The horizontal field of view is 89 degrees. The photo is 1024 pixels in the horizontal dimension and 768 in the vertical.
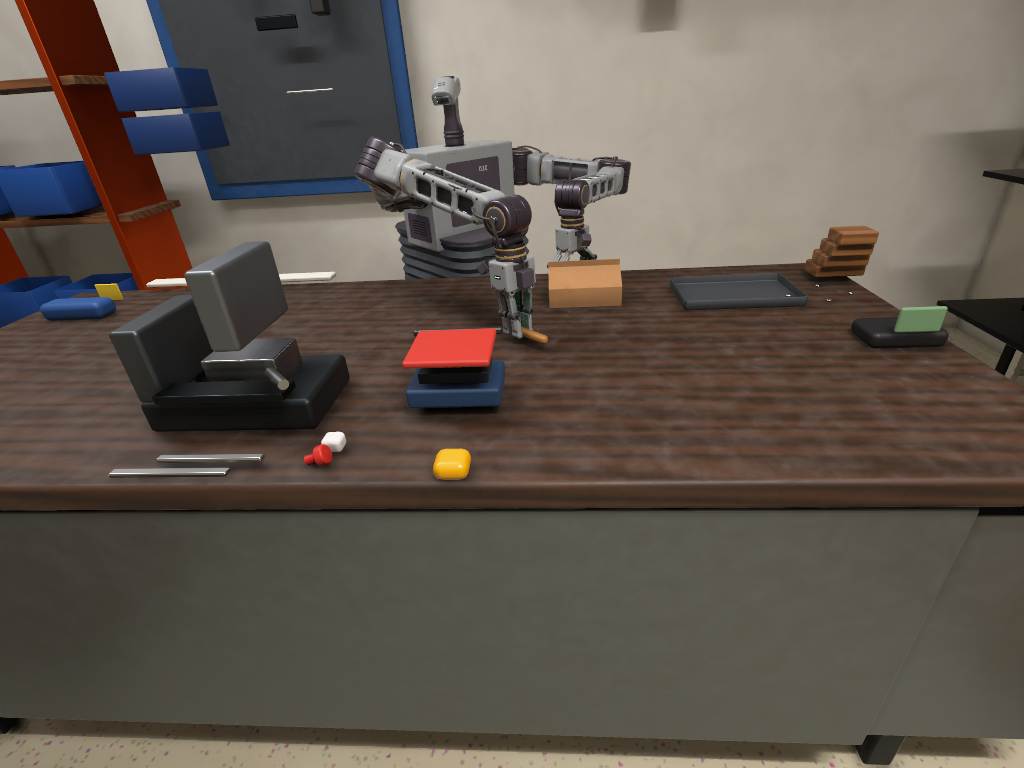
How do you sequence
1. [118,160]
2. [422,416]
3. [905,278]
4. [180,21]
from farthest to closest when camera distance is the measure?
[905,278] > [180,21] > [118,160] > [422,416]

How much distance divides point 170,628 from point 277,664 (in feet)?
0.668

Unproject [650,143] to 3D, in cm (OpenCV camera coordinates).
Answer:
(69.2, -120.1, 260.3)

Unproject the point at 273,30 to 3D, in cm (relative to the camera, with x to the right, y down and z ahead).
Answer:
(-107.5, -159.3, 234.9)

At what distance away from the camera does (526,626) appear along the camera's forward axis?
2.938ft

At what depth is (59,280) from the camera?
248.2 cm

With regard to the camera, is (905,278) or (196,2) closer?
(196,2)

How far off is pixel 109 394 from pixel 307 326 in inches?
16.70

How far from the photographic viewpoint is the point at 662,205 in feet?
9.004

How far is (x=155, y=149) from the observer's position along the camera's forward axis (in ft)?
6.678

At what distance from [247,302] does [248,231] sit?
2481 mm

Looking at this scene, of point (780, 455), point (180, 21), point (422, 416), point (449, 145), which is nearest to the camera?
point (780, 455)

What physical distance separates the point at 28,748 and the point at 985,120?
4.213 metres

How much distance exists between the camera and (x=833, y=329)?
3.605 feet

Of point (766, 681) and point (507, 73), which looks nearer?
point (766, 681)

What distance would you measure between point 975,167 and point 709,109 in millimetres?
1357

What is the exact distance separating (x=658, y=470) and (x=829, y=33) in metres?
2.633

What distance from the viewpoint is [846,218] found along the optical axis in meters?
2.721

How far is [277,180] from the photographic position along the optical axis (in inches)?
105.12

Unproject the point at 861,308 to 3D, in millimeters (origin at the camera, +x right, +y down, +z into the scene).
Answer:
(795, -172, 1185)

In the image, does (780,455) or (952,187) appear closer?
(780,455)

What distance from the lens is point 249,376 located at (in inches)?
34.90

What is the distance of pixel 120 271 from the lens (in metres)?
3.115
